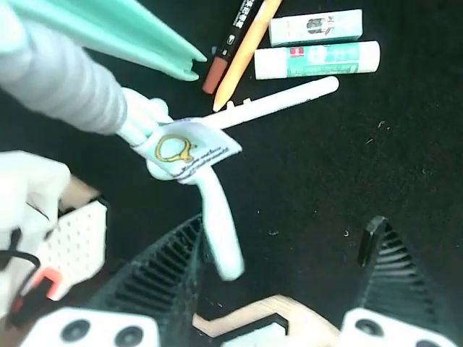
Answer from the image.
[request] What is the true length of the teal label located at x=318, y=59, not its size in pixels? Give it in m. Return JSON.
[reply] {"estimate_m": 0.050}
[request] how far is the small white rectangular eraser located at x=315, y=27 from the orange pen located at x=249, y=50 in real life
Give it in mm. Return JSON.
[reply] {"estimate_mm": 48}
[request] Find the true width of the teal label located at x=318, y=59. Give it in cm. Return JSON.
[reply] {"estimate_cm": 1.9}
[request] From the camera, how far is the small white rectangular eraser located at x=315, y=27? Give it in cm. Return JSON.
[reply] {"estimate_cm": 23.1}
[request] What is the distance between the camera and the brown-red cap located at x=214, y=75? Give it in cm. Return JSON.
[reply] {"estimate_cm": 24.1}
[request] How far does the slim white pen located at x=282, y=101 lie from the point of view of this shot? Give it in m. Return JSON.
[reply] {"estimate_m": 0.231}
